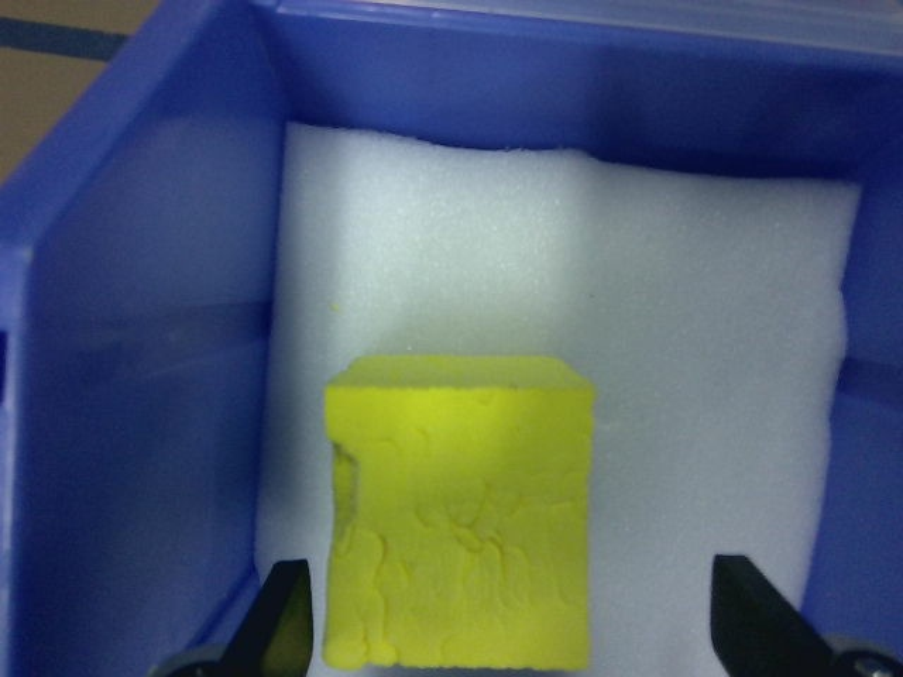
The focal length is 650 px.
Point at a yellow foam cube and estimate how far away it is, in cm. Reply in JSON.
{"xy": [459, 567], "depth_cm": 14.3}
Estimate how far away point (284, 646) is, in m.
0.121
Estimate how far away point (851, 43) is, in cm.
15.9
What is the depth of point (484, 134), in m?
0.192
